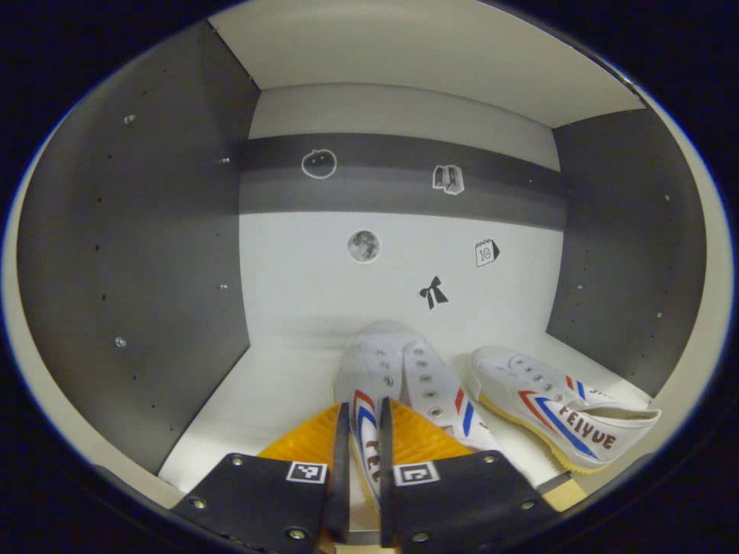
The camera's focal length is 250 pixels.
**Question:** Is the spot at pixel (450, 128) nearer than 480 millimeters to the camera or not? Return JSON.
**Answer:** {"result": true}

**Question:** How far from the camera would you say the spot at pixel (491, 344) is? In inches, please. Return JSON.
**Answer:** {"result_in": 13.6}

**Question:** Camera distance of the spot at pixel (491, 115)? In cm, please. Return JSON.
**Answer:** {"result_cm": 27.3}

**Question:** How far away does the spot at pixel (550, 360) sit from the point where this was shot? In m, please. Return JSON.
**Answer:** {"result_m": 0.265}

